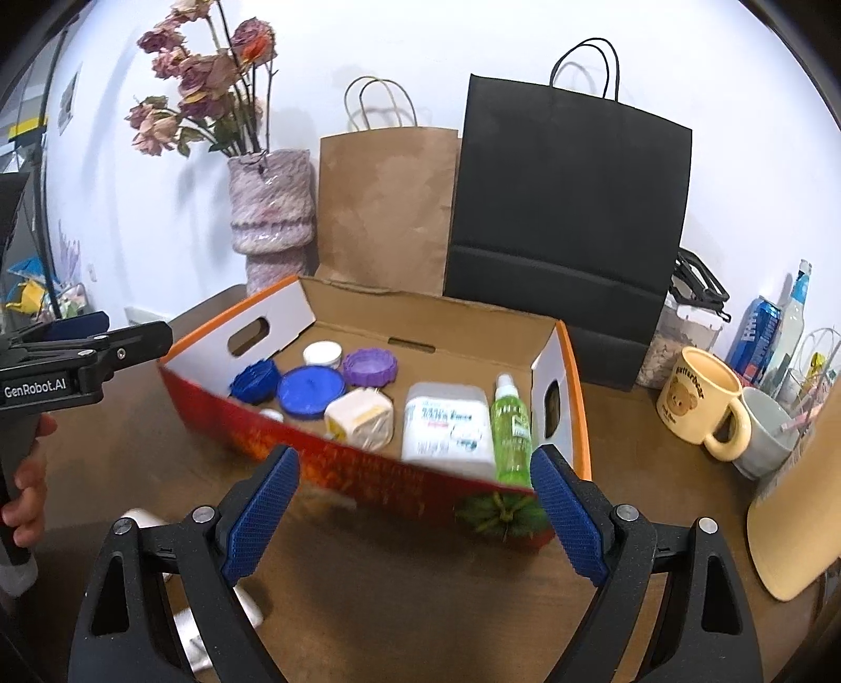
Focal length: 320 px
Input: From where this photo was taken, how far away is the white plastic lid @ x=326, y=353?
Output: about 13.0 in
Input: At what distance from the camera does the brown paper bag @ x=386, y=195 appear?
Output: about 14.3 in
